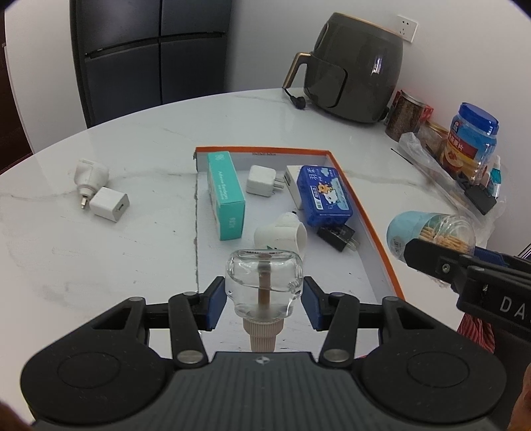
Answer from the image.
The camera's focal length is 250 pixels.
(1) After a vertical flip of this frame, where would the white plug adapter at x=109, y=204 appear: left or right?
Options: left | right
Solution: left
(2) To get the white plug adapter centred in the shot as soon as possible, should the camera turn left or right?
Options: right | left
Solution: left
